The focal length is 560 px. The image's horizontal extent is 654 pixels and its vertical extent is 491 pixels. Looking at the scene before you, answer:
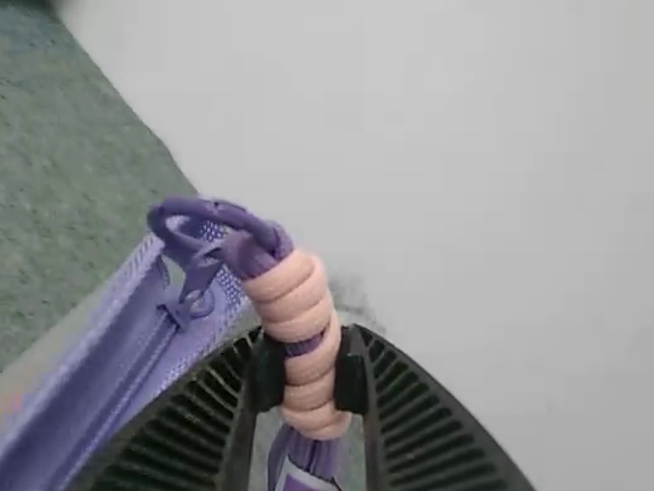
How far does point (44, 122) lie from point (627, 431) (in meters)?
0.51

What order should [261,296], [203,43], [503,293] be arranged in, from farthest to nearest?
[203,43] > [503,293] > [261,296]

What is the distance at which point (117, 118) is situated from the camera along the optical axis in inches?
20.54

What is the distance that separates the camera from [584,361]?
42.9cm

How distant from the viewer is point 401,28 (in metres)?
0.44

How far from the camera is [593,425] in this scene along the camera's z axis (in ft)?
1.43

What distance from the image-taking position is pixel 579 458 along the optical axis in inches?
17.48

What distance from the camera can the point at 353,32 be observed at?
1.482ft

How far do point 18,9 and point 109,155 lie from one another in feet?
0.58

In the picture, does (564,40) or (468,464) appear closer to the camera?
(468,464)

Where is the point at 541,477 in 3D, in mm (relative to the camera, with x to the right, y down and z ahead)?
(176, 190, 461)

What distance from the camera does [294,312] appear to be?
0.11m

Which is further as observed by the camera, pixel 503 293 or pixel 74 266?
pixel 503 293

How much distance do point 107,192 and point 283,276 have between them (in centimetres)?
38.2

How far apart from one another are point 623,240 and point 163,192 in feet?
1.22

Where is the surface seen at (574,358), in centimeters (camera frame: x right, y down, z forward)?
(19.1, 8.7, 43.1)

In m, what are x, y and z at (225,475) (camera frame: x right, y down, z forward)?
(-0.015, 0.034, 0.087)

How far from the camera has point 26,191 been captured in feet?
1.31

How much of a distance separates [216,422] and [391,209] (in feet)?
1.26

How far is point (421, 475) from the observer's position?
0.276 ft

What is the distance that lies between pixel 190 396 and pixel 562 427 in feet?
1.38

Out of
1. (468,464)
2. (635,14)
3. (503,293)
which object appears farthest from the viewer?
(503,293)
